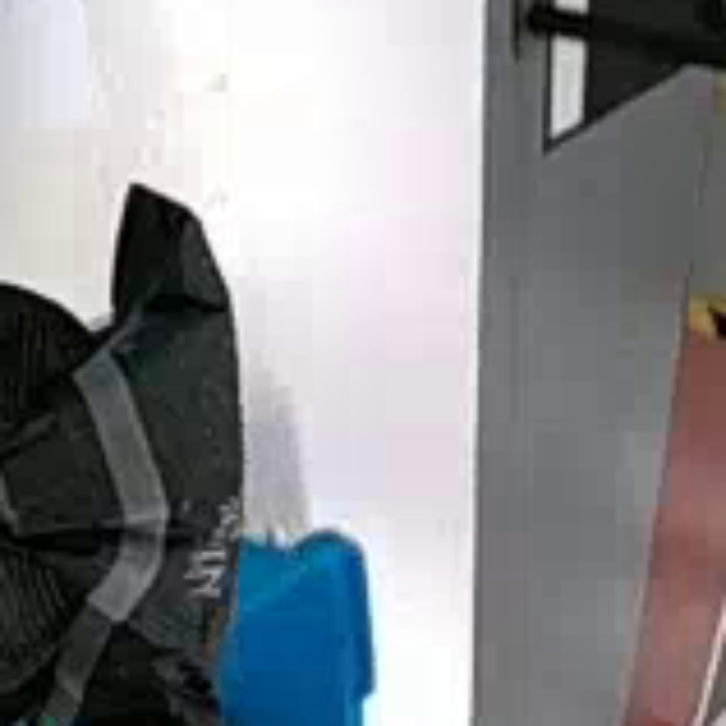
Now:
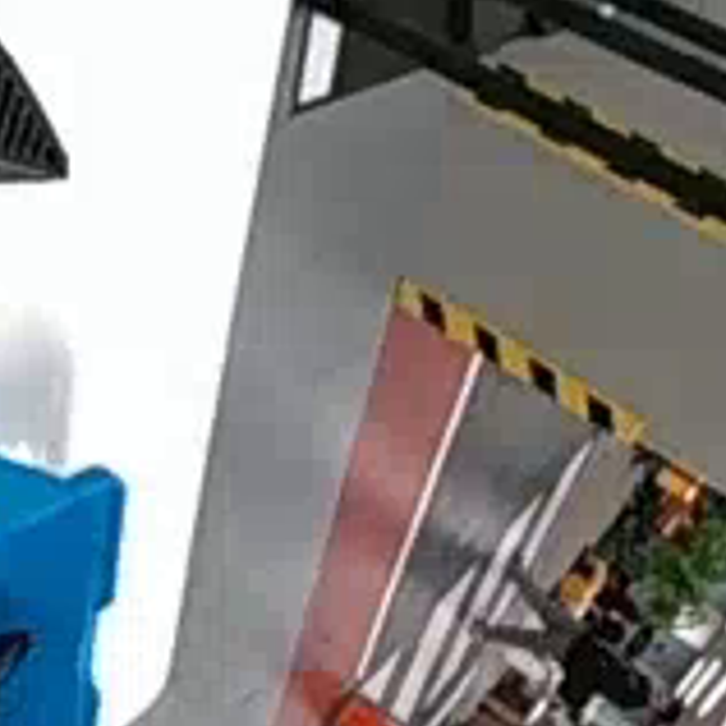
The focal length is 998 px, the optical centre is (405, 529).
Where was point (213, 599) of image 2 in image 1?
[531, 659]
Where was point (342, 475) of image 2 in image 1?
[650, 514]
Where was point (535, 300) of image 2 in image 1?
out of view
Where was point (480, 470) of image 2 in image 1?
out of view
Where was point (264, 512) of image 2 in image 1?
[572, 564]
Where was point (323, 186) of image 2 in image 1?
[589, 216]
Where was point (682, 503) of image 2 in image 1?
out of view
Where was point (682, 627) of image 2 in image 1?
out of view
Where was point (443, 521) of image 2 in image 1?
out of view
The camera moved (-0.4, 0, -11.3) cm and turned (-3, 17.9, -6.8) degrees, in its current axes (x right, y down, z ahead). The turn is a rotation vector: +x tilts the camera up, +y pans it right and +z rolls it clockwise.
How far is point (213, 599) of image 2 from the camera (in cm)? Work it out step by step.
Same point in image 1: (531, 659)
Lens distortion: small
With the camera's turn undone = (531, 659) rotated by (3, -17.9, 6.8) degrees = (204, 602)
Parallax in x = 204 − 213 = -9 px, too small to triangulate
Estimated depth ≈ 305.3 cm
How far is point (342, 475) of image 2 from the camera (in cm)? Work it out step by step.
Same point in image 1: (650, 514)
Lens distortion: small
With the camera's turn undone = (650, 514) rotated by (3, -17.9, 6.8) degrees = (337, 473)
Parallax in x = 337 − 342 = -5 px, too small to triangulate
Estimated depth ≈ 337.2 cm
